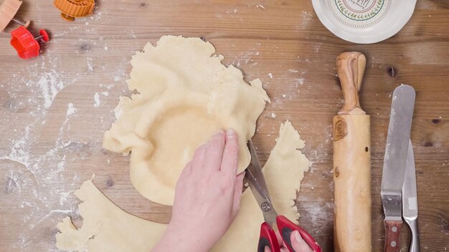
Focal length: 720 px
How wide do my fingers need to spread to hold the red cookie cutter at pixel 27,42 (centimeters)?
approx. 4.0 cm
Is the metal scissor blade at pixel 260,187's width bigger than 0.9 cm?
yep
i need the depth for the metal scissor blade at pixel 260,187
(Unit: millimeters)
approx. 1025 mm
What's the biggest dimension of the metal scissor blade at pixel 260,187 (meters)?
approx. 0.122 m
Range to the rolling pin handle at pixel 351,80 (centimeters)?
approx. 103.6 cm
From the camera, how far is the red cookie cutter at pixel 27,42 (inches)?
approx. 40.6 in
